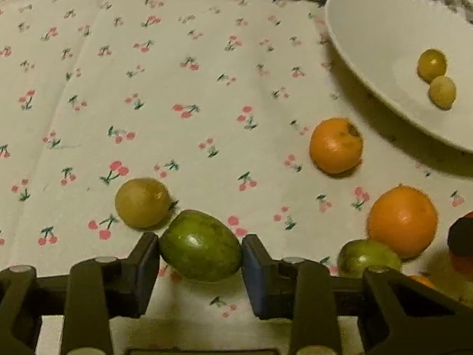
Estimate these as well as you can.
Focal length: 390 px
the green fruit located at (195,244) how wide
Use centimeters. About 3.1 cm across.
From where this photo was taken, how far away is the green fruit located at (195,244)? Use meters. Around 0.143 m.
